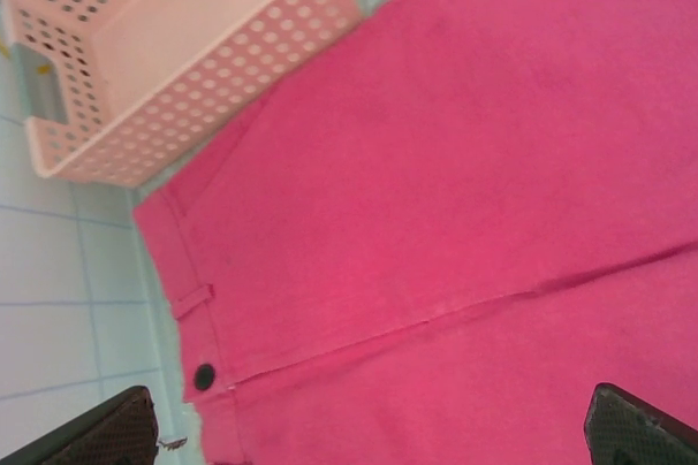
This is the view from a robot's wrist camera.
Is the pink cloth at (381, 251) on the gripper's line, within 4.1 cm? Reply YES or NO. NO
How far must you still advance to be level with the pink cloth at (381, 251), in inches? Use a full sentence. The approach-axis offset between the TCP and the pink cloth at (381, 251) is 8.7 in.
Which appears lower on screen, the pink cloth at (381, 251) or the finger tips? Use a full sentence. The finger tips are lower in the frame.
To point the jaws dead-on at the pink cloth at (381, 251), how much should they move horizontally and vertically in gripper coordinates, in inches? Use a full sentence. To line the gripper up with the pink cloth at (381, 251) in its own frame, it should move 0.4 in to the right and 2.8 in down.
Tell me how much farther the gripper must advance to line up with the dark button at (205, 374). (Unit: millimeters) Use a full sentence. For the fingertips to be even with the dark button at (205, 374), the arm must advance 221 mm.
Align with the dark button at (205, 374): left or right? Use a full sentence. To line up with the dark button at (205, 374), the gripper must shift left.
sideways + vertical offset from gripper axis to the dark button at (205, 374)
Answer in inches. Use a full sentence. The alignment correction needed for the dark button at (205, 374) in the end effector's frame is 5.4 in to the left and 7.4 in down.
